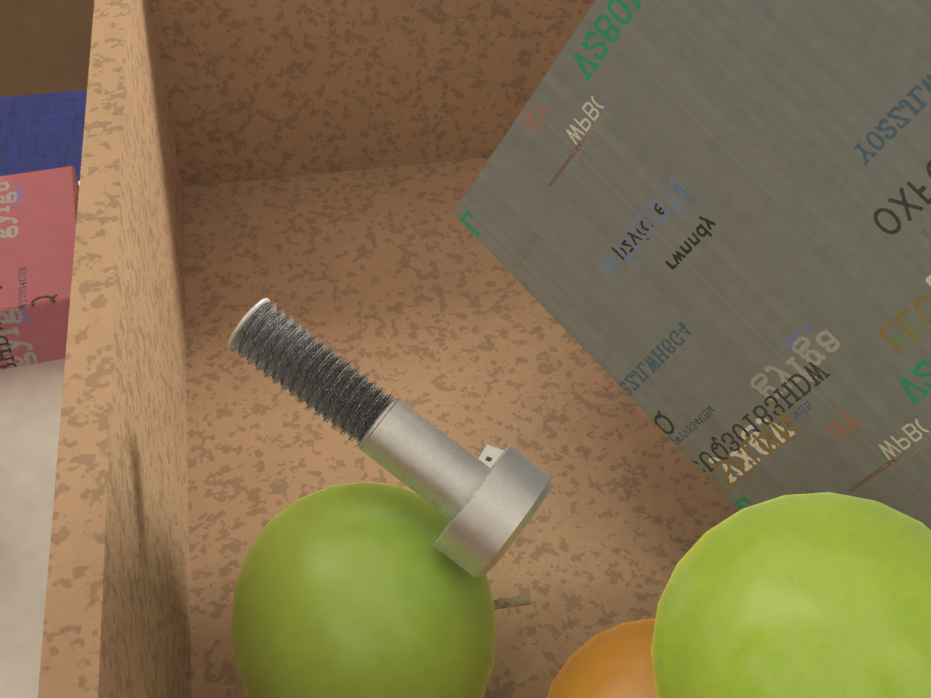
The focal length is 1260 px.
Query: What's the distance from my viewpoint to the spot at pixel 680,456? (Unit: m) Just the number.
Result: 0.415
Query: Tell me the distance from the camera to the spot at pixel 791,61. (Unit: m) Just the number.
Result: 0.274
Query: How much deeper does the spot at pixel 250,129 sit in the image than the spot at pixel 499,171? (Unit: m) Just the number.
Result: 0.163
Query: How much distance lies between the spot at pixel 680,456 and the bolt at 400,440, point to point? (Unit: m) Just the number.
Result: 0.148
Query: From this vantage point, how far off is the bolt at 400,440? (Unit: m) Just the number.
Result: 0.295
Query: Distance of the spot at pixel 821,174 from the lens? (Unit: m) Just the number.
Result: 0.283
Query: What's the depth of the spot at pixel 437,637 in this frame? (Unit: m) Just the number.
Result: 0.296
